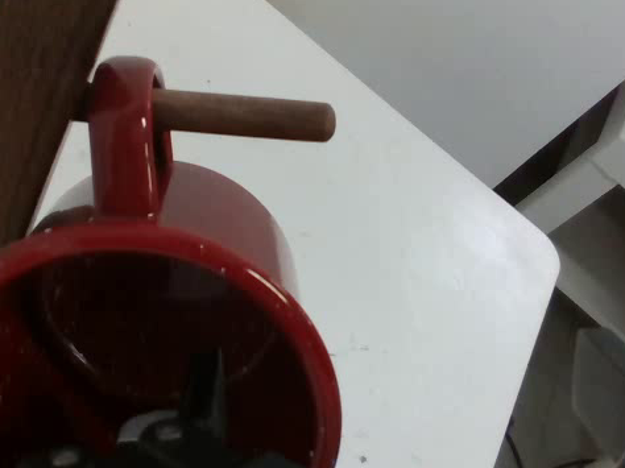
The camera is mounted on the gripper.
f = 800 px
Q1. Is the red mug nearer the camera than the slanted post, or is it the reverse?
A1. The slanted post.

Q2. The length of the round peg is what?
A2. 4.3 centimetres.

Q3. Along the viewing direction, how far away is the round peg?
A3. 18.6 centimetres.

